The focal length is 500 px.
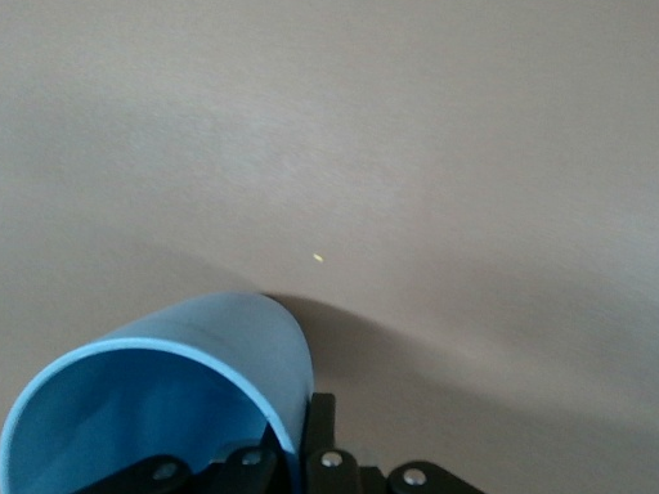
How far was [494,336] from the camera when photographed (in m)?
0.208

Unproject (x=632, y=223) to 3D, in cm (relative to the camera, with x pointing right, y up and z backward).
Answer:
(12.0, 0.9, -19.5)

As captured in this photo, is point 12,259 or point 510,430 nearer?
point 510,430

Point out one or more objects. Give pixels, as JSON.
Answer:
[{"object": "light-blue cup", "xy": [197, 365]}]

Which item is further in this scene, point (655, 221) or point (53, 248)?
point (53, 248)

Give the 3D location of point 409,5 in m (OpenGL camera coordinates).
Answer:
(0.034, 0.100, -0.208)

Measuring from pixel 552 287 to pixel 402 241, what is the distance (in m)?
0.064

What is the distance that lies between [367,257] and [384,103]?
0.217 feet

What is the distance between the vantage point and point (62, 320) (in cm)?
25.2

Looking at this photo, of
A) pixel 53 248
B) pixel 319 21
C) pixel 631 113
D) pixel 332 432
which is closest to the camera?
pixel 332 432

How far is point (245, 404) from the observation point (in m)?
0.214

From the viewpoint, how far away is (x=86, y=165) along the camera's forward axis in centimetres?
24.4

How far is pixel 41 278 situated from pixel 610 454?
276mm

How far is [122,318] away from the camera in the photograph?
9.63 inches

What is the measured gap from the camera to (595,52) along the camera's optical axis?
0.194 m

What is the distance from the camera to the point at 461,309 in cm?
21.0

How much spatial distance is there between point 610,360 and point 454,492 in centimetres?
12.9

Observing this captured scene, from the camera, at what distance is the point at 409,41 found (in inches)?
8.20
